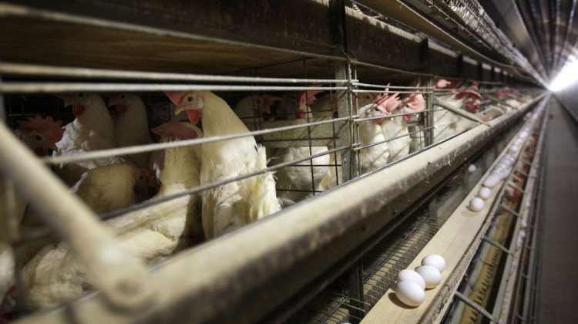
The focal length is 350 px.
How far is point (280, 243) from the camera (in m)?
0.232
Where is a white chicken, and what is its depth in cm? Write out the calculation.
Location: (129, 230)
Edges: (25, 301), (198, 185)
Apparent size = √((198 − 25)² + (301 − 185)²) = 208 px
Real size ≈ 28.0 cm
Distance = focal length × real size / apparent size = 350 × 28.0 / 208 = 47.1 cm
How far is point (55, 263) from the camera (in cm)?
40.7
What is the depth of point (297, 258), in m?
0.237
